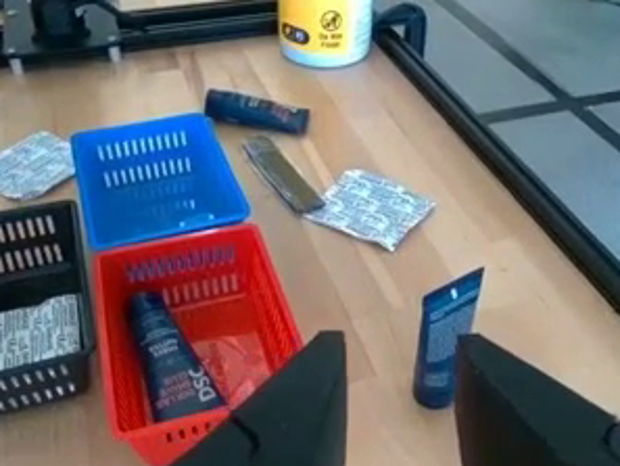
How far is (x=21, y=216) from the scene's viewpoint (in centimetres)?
50.2

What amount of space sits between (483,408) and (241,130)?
0.615 m

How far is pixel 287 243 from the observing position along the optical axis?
0.557 meters

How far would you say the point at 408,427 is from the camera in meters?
0.423

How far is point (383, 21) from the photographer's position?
2.729ft

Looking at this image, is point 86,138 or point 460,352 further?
point 86,138

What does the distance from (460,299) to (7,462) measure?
28.2 centimetres

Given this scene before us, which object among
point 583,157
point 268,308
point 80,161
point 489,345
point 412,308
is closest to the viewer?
point 489,345

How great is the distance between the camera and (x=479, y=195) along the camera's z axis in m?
0.609

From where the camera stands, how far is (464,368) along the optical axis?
0.097m

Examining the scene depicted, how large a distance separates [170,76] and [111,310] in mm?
403

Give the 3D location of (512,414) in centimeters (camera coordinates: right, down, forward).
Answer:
(2.4, 2.1, 7.8)

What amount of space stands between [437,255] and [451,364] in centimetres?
14.7

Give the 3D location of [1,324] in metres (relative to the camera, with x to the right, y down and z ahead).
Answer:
(-0.214, 0.064, 0.480)

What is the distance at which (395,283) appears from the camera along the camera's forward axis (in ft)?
1.709

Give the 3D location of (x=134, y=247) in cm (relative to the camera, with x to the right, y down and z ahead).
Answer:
(-11.7, 1.0, 46.1)

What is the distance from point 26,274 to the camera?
51.8 cm

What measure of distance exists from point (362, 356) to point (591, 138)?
6.635ft

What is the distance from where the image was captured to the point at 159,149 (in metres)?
0.593

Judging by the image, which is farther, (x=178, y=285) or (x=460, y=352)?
(x=178, y=285)

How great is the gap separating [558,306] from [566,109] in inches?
81.34

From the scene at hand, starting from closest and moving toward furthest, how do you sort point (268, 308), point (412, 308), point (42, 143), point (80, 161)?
1. point (268, 308)
2. point (412, 308)
3. point (80, 161)
4. point (42, 143)

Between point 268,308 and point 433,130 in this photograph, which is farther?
point 433,130
